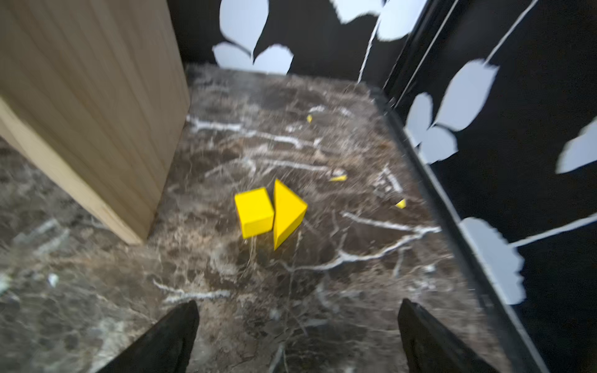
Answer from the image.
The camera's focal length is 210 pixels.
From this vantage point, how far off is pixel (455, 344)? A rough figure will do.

Around 7 centimetres

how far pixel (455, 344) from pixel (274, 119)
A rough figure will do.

Around 29 centimetres

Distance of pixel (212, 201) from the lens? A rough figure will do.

Around 22 centimetres

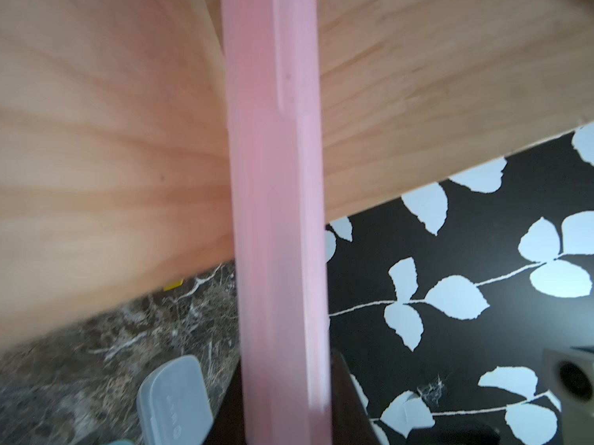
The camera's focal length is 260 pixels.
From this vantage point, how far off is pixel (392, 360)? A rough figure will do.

Around 56 centimetres

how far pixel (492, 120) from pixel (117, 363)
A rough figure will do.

Around 34 centimetres

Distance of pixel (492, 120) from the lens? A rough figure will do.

Around 12 centimetres

